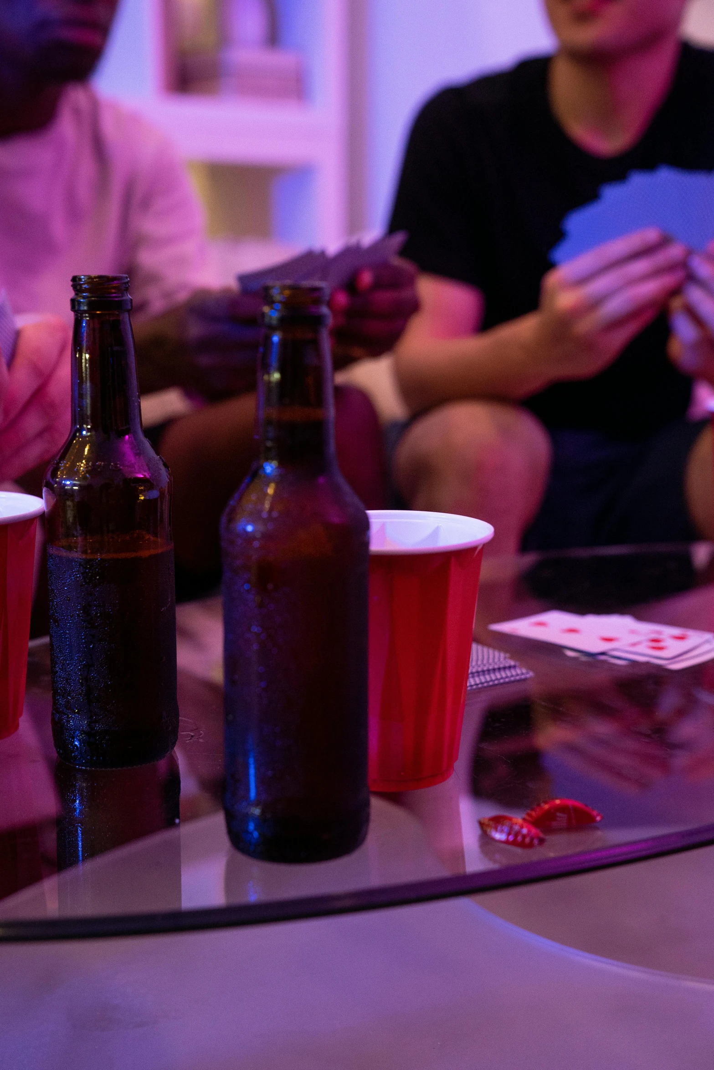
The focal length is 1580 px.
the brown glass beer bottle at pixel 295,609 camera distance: 61.1 cm
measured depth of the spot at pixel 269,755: 61.6 cm
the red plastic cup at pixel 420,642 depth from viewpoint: 67.7 cm
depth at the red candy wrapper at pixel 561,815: 67.0 cm
